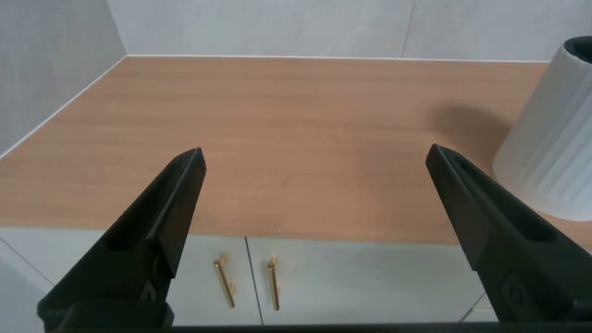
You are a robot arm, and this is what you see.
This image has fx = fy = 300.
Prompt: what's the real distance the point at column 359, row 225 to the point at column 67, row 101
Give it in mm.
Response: The point at column 67, row 101 lies at a distance from the point at column 359, row 225 of about 684 mm.

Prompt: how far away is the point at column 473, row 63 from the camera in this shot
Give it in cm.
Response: From where the picture was taken, the point at column 473, row 63 is about 83.7 cm away.

